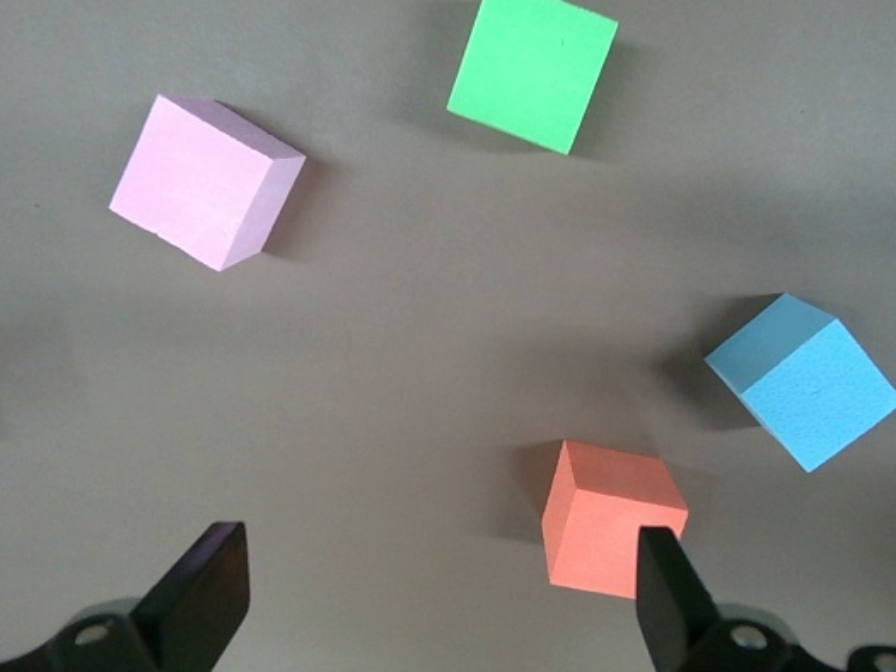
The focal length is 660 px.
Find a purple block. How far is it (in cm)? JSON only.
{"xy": [207, 181], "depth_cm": 31.4}
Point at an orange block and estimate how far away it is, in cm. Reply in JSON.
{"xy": [608, 493], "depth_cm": 35.1}
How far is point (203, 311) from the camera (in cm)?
39.2
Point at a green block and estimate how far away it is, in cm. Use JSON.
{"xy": [536, 50], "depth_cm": 29.5}
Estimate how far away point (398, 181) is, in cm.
37.0
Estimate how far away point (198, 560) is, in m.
0.13
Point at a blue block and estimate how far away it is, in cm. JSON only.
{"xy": [794, 365], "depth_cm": 32.8}
